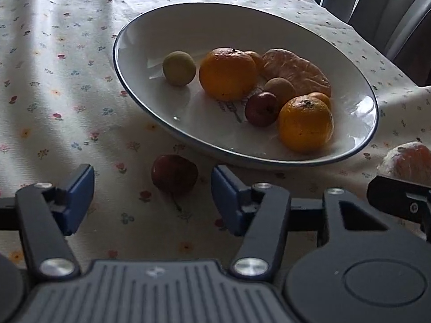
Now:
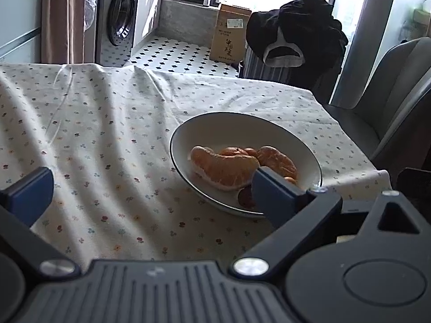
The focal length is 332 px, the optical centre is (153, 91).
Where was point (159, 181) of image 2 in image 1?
[99, 116]
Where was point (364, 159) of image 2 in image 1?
[398, 72]
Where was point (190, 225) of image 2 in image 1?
[159, 197]
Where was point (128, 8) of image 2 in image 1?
out of view
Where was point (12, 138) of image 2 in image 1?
out of view
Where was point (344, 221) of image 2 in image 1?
on the gripper
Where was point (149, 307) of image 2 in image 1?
on the gripper
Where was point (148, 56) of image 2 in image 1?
out of view
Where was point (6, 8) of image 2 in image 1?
out of view
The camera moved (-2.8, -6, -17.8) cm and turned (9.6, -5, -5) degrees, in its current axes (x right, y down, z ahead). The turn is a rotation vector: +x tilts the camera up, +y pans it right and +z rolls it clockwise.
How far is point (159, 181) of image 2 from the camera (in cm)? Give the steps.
Match in image 1: (99, 116)
Lens distortion: small
With the camera's turn undone = (99, 116) rotated by (-9.6, 5, 5) degrees = (123, 169)
Parallax in x = 123 - 159 = -36 px
Pixels from centre = 123 - 153 = -30 px
Depth = (focal length · move right - pixels from centre · move ahead) / parallax = (332 · (-2.8) - (-30) · (-17.8)) / (-36) = (-929.6 - 534) / (-36) = -1463.6 / (-36) = 40.7 cm
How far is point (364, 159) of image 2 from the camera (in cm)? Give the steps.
Match in image 1: (398, 72)
Lens distortion: too large to triangulate
Depth by eye ≈ 48.6 cm
